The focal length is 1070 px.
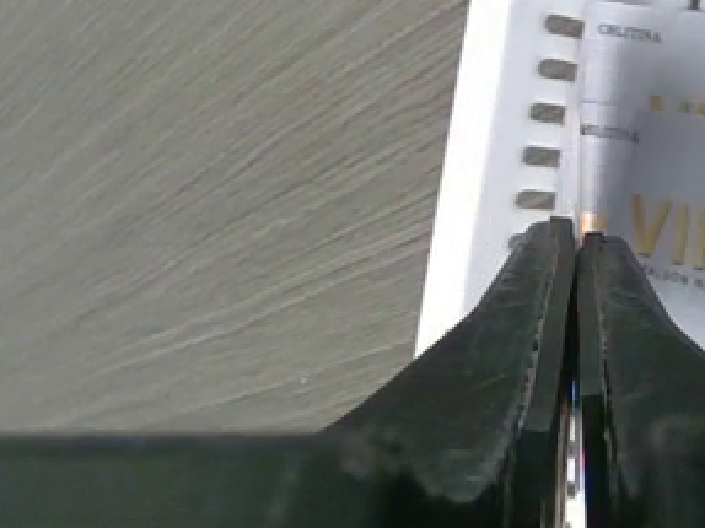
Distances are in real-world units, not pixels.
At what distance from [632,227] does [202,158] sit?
222 millimetres

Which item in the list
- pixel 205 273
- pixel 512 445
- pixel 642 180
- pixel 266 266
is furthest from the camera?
pixel 205 273

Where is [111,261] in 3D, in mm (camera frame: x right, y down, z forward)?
(-94, -3, 467)

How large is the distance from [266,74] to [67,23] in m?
0.180

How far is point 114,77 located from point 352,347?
0.200 m

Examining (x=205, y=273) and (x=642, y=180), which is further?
(x=205, y=273)

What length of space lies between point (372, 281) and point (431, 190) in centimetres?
3.7

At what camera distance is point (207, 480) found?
3.6 cm

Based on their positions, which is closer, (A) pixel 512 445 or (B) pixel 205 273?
(A) pixel 512 445

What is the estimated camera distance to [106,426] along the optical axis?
466 millimetres

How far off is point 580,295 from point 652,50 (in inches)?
4.28

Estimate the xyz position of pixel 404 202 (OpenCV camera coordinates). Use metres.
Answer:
(0.015, -0.018, 0.307)

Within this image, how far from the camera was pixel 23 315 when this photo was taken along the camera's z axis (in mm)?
546

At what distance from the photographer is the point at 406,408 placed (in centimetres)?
8.8

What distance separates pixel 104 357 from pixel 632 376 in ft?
1.311

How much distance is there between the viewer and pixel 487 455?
0.075 m

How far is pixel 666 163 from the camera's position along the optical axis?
0.205 meters

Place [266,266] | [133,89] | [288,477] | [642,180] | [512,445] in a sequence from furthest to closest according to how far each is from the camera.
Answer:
1. [133,89]
2. [266,266]
3. [642,180]
4. [512,445]
5. [288,477]

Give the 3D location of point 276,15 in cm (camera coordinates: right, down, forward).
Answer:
(-2.5, -8.3, 36.4)

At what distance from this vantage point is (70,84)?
50.6 cm

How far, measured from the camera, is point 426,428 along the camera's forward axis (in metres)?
0.083

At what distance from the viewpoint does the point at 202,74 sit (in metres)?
0.404
